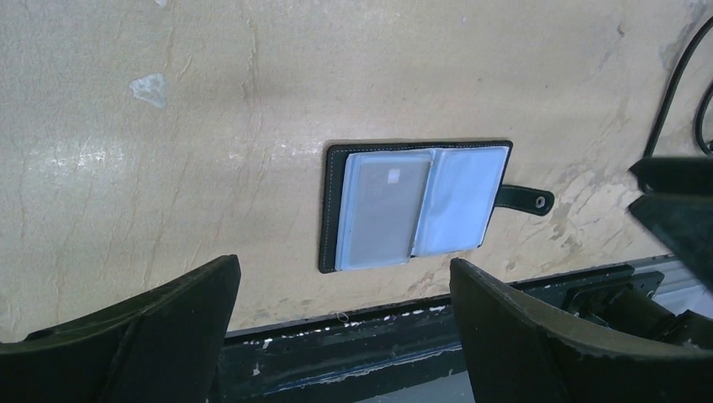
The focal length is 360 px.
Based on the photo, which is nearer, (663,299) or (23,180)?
(23,180)

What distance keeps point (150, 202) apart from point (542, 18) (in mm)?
288

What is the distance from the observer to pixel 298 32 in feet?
0.649

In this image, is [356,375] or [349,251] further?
[356,375]

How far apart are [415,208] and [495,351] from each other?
18.5cm

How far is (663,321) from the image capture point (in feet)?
1.419

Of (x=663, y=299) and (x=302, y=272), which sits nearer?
(x=302, y=272)

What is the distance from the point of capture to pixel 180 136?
199 mm

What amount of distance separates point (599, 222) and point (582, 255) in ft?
0.154

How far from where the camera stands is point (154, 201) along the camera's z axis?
210 millimetres

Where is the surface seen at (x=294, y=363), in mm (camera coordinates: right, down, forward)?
(-60, 141, 318)

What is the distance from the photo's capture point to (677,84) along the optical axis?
1.102 feet

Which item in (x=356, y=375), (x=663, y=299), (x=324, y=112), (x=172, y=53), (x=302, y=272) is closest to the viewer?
(x=172, y=53)

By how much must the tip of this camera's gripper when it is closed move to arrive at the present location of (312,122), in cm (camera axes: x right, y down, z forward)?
(-2.3, -7.6, 7.6)

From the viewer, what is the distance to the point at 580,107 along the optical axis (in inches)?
12.24

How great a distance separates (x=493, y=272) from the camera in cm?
37.7

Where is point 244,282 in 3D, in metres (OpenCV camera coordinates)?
(-0.086, 0.056, 0.261)

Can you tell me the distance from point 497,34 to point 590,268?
1.153 ft

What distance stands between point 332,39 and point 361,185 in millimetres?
95

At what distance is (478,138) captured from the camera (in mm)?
283

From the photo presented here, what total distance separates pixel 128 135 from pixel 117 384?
0.512 feet

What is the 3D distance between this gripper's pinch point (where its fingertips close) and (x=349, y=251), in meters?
0.127

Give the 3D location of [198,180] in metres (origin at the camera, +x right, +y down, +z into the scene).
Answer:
(-0.097, -0.015, 0.214)

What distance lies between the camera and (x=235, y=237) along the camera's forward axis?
24.1 cm

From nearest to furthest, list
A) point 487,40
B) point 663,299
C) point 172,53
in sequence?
point 172,53 → point 487,40 → point 663,299

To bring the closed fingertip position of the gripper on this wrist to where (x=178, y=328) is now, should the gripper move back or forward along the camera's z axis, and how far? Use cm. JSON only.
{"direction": "back", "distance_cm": 5.1}

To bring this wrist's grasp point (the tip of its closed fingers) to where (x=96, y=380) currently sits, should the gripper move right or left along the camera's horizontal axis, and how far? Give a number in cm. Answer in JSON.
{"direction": "left", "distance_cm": 4.2}
